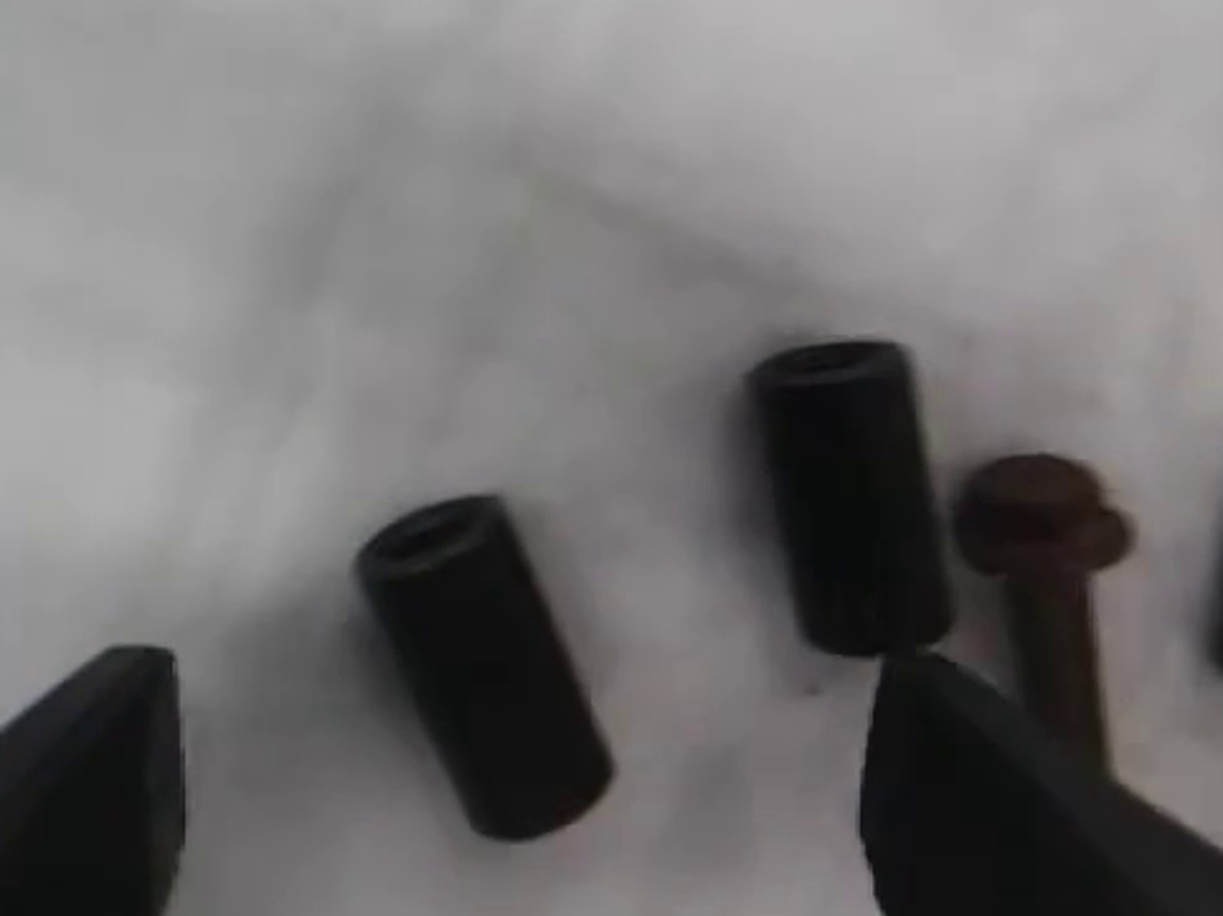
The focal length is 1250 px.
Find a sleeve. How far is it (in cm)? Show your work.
Pixel: (480, 663)
Edges: (417, 511), (555, 831)
Apparent span = √((555 - 417)² + (831 - 511)²) = 348 px
Physical span ≈ 3.7 cm
Distance from the camera = focal length · physical span / apparent span = 1250 · 3.7 / 348 = 13.3 cm
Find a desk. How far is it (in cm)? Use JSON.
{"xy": [82, 156], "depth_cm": 12.7}
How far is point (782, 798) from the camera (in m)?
0.161
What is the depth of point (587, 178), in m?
0.142
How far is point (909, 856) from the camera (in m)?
0.109
